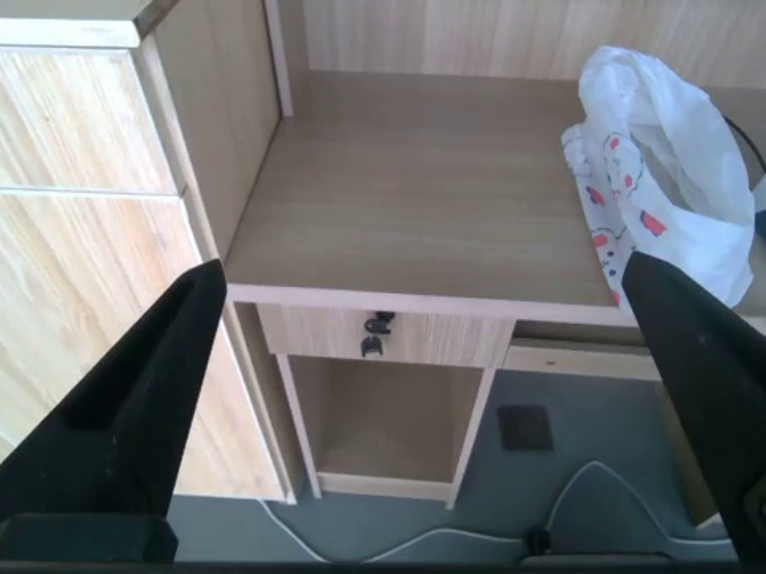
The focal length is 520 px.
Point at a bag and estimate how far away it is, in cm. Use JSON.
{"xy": [661, 160], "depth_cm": 56.1}
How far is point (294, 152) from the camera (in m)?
0.628
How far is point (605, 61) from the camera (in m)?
0.511
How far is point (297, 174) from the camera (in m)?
0.600
